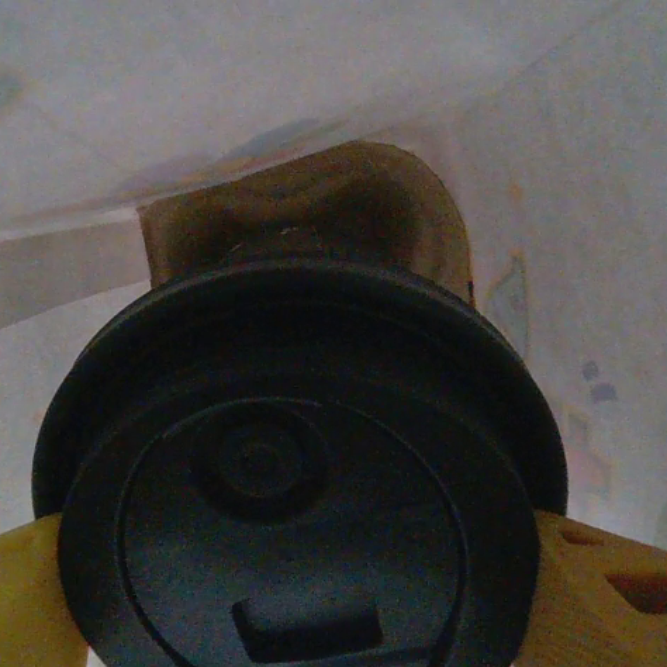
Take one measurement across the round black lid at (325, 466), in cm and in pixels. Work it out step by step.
Real span ≈ 8.1 cm
Endpoints: (34, 466), (564, 466)
Apparent span = 564 - 34 = 530 px
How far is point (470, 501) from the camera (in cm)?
7.0
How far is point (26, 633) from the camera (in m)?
0.07
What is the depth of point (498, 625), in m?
0.08
